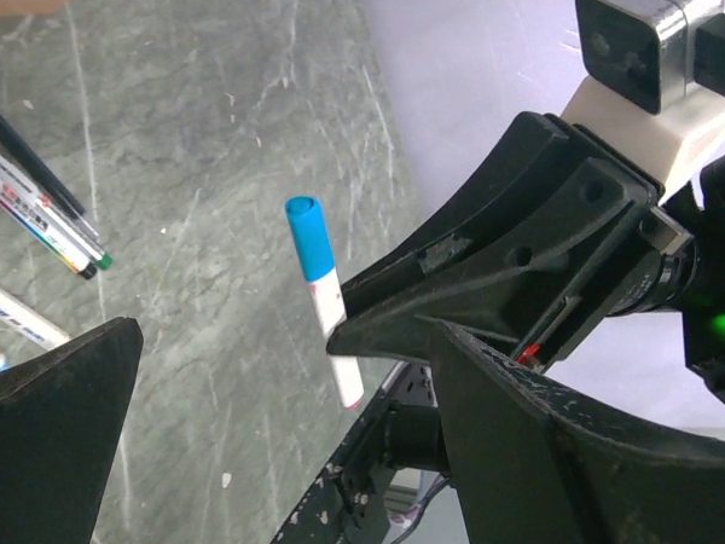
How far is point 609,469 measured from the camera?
2.62 inches

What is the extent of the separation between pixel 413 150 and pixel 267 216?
0.344 metres

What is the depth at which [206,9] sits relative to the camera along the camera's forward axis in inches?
15.24

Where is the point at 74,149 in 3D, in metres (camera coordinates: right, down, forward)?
(-0.168, -0.072, 0.287)

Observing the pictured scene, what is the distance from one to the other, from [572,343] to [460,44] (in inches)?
19.81

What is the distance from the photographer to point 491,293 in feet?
0.704

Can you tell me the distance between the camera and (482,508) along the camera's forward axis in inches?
4.33

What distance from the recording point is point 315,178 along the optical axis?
1.614 feet

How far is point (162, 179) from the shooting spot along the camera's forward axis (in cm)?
33.9

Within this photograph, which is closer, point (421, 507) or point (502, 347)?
point (502, 347)

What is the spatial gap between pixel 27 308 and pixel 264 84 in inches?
10.85

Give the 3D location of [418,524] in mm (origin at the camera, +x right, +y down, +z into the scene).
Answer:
(60, 274, 577)

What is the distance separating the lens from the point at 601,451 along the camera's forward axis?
6.9 cm

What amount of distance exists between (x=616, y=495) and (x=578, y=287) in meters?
0.158

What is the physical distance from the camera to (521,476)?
0.301 ft

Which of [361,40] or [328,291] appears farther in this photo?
[361,40]

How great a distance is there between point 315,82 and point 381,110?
0.128m

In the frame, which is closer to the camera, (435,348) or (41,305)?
(435,348)

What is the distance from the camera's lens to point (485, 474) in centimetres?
10.8

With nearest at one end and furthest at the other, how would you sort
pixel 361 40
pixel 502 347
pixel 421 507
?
pixel 502 347, pixel 421 507, pixel 361 40

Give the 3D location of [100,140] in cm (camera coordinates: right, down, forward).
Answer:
(-16.0, -8.0, 30.2)

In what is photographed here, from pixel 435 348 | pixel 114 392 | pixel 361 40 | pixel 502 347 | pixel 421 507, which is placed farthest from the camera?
pixel 361 40

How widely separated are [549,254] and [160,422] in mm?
254
